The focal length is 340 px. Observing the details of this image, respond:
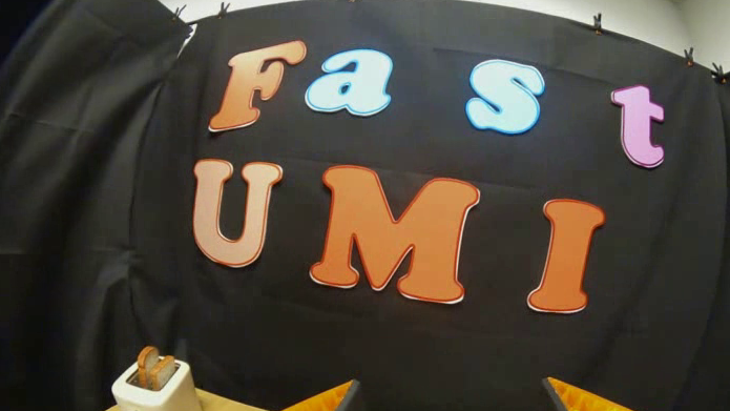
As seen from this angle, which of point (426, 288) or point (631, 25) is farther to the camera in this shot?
point (631, 25)

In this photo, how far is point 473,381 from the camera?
66.5 centimetres

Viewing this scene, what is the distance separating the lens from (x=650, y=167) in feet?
2.038

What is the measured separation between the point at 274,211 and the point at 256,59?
50.4 centimetres

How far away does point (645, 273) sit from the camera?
601 mm

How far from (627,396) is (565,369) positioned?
0.248m

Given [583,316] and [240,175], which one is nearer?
[583,316]

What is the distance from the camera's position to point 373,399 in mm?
712

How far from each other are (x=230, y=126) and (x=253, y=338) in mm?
624

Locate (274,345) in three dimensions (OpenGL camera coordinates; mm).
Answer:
(-245, -383, -778)

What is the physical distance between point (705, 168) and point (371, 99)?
0.900 metres

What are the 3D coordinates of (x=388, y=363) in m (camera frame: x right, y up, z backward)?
(0.036, -0.410, -0.713)

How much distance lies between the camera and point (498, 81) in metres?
0.716

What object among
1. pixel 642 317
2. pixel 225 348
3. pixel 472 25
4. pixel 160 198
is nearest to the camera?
pixel 642 317

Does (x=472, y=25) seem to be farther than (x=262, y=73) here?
No

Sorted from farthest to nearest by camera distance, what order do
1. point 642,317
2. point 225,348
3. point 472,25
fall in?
point 225,348
point 472,25
point 642,317

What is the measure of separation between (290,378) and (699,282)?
112.2cm

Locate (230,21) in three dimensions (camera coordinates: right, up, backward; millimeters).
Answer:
(-494, 695, -924)

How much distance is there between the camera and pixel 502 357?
657 millimetres

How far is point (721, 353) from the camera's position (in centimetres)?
45.2

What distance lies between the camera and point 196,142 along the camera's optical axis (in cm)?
88.5

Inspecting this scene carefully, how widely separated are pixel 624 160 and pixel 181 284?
47.99 inches

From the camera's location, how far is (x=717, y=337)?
48.3cm
